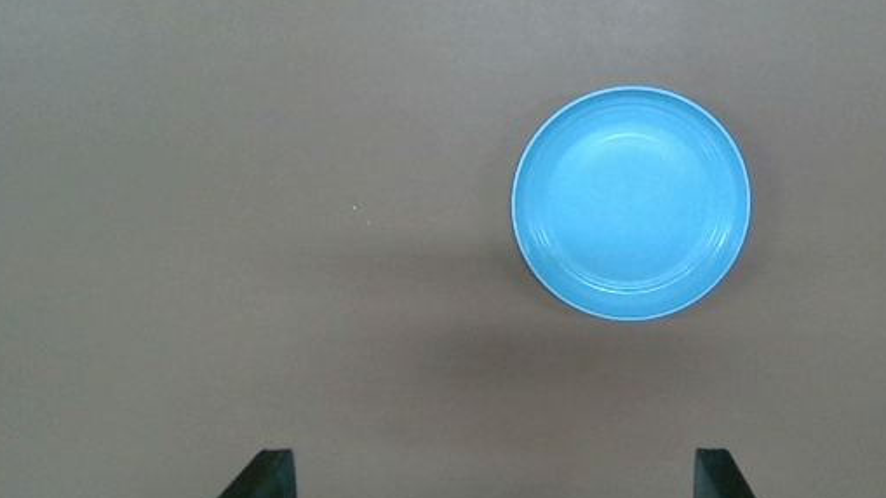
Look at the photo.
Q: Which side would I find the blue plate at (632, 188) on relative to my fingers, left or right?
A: Easy: right.
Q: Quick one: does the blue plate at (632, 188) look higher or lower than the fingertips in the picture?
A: In the picture, the blue plate at (632, 188) appears higher than the fingertips.
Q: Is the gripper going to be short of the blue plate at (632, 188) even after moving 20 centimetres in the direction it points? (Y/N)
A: Y.
